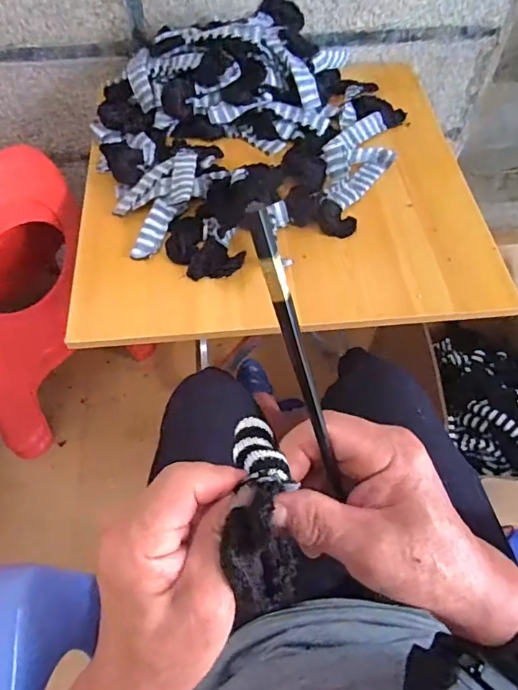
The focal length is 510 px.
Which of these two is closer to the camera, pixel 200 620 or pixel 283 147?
pixel 200 620

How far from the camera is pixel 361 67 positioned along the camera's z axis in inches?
39.53

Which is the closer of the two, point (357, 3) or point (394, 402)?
point (394, 402)

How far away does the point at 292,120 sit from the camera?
857 mm

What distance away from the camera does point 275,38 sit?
0.86 m

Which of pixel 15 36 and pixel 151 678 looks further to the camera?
pixel 15 36

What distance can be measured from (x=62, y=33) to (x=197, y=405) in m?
0.76

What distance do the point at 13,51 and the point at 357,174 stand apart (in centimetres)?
67.9

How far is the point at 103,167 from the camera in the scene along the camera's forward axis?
0.82m

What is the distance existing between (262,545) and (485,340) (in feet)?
3.22

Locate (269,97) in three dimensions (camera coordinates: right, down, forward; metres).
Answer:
(0.018, -0.416, 0.849)

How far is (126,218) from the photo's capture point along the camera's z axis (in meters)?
0.75

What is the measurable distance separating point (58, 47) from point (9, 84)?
0.13m

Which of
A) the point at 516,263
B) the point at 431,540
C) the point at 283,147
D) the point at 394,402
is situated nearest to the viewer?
the point at 431,540

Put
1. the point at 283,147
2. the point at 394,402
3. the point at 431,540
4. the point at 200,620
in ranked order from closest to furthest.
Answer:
the point at 200,620 → the point at 431,540 → the point at 394,402 → the point at 283,147

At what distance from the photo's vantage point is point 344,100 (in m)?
0.90

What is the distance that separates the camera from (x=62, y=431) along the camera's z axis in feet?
3.68

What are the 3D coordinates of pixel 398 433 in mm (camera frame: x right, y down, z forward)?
(70, 45, 254)

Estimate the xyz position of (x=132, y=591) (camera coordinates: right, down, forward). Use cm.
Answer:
(-5.3, 10.4, 21.4)

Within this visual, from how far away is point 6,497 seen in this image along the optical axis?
1.06 meters

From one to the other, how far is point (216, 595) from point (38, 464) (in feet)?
3.25

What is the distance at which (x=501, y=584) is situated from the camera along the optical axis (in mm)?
256

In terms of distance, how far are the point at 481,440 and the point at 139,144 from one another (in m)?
0.81
